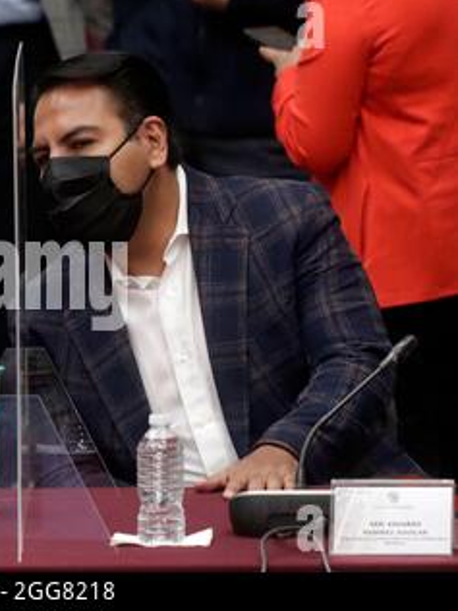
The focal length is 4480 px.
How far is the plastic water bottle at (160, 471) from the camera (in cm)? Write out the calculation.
Edges: (159, 414), (161, 543)
True span across the line of sight: about 20.4 cm
Span in pixels = sqrt((161 - 159)^2 + (543 - 414)^2) = 129 px
Depth = focal length * true span / span in pixels = 4480 * 20.4 / 129 = 708.5 cm
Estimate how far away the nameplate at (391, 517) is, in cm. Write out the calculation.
Edges: (331, 517), (453, 517)
True span across the line of sight: about 17.7 cm
Span in pixels = 453 - 331 = 122 px
Depth = focal length * true span / span in pixels = 4480 * 17.7 / 122 = 650.0 cm
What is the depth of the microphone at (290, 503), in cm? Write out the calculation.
Edges: (229, 519), (416, 342)
True span across the line of sight: about 39.1 cm
Span in pixels = sqrt((416 - 229)^2 + (519 - 342)^2) = 257 px
Depth = focal length * true span / span in pixels = 4480 * 39.1 / 257 = 681.6 cm
